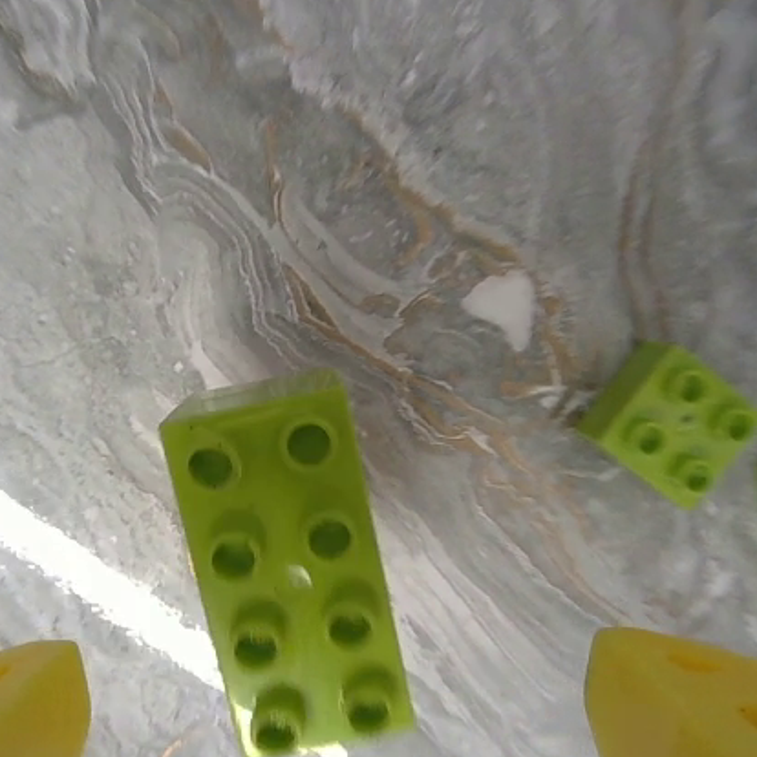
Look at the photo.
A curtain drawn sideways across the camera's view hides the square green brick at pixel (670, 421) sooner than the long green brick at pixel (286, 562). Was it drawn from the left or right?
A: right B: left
A
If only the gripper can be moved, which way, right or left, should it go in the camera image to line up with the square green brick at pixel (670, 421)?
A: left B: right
B
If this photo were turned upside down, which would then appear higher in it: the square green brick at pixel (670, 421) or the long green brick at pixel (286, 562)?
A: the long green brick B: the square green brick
A
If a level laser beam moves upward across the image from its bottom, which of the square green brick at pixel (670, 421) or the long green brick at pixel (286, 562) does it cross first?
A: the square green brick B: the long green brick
B
